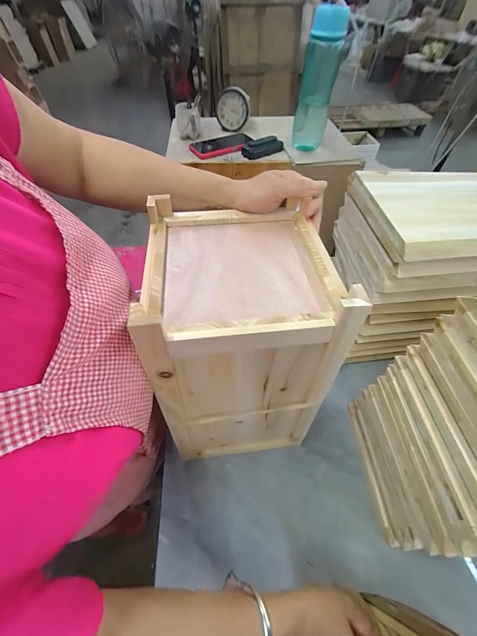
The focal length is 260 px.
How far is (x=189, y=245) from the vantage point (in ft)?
1.07

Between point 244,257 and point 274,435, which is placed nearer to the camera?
point 244,257

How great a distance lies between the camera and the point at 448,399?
34.7 centimetres

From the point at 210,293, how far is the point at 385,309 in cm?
38.3

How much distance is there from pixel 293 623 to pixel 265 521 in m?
0.19

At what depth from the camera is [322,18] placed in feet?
1.63

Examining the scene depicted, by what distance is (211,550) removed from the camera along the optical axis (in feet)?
1.51

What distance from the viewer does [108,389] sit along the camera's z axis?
0.22 metres

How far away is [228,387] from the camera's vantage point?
1.080ft

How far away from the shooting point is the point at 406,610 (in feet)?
1.02

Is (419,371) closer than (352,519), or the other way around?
(419,371)

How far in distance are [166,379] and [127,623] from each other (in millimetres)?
217

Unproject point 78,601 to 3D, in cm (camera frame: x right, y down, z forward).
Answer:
(-10.6, 18.7, 16.9)

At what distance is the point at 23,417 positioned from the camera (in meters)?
0.16

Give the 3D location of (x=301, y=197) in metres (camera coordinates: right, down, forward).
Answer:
(0.082, -0.157, 0.336)

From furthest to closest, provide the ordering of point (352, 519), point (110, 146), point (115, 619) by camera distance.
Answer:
point (352, 519), point (110, 146), point (115, 619)

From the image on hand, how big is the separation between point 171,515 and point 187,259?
0.49m

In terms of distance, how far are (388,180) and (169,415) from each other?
0.55 m

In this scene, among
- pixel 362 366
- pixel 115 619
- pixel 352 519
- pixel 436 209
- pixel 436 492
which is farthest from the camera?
pixel 362 366

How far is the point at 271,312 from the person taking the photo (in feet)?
0.85

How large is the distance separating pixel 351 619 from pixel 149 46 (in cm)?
223.2

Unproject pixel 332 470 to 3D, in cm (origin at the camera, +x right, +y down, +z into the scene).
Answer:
(19.9, 32.4, 54.4)

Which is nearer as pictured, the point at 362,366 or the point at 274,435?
the point at 274,435
